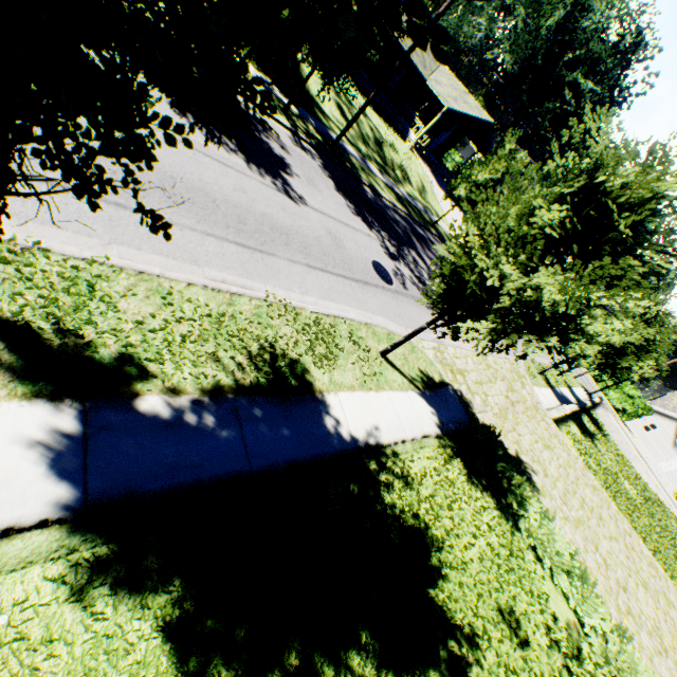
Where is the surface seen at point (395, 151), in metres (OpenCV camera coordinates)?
(4.16, -13.74, 24.91)

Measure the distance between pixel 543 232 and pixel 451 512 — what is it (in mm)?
5701

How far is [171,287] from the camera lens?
5.07 meters

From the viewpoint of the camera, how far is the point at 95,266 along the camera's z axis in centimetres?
434

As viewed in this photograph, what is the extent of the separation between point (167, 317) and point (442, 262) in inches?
214

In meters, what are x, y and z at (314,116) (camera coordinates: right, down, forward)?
(-1.14, -10.64, 16.25)

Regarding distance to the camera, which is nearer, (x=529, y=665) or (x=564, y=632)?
(x=529, y=665)

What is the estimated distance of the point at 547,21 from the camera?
58.7 metres

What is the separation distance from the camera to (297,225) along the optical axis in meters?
9.27

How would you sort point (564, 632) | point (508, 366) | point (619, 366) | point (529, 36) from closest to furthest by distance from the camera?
point (564, 632) < point (508, 366) < point (619, 366) < point (529, 36)

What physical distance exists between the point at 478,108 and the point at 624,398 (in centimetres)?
3791

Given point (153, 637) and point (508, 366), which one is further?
point (508, 366)

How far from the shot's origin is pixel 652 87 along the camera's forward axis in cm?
5866

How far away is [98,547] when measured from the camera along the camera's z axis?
3.09 metres

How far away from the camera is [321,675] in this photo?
11.8ft

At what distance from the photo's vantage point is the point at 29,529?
2.81m

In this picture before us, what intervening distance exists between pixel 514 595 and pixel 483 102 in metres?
87.6

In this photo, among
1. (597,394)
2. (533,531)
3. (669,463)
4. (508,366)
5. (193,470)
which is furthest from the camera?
(669,463)

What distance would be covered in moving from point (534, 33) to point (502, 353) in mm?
77411

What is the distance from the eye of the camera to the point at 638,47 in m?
57.8

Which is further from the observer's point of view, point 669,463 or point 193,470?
point 669,463

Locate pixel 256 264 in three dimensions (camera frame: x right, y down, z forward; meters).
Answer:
(-1.71, -1.53, 7.07)

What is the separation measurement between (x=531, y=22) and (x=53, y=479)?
94743 millimetres
